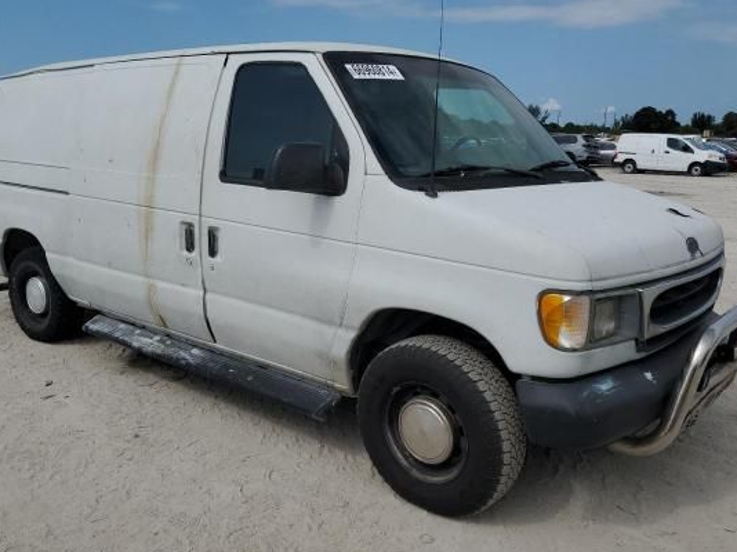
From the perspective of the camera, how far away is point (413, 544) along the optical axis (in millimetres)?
3170

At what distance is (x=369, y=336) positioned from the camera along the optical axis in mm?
3550

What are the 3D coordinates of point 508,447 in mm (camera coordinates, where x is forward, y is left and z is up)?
(3079, -585, -719)

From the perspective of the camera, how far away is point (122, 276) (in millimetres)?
4594

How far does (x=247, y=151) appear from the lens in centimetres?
387

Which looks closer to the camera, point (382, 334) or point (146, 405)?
point (382, 334)

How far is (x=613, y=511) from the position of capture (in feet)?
11.4

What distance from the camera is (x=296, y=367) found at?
12.6 ft

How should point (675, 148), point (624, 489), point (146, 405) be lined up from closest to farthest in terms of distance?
point (624, 489) < point (146, 405) < point (675, 148)

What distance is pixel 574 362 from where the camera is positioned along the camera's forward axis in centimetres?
291

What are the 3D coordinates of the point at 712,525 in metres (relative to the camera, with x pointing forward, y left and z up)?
(3.38, -1.57, -1.13)

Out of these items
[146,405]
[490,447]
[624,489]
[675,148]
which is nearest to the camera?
[490,447]

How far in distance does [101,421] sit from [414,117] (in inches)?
99.4

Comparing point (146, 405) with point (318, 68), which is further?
point (146, 405)

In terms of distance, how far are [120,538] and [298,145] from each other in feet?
6.22

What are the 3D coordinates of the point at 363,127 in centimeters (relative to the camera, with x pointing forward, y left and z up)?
(342, 2, 70)

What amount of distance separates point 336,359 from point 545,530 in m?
1.24

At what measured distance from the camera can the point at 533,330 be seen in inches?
115

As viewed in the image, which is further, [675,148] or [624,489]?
[675,148]

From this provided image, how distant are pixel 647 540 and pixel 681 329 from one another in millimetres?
960

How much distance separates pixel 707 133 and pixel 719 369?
75.8 meters

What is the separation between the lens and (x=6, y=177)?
5.48m

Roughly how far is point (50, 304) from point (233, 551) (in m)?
3.12
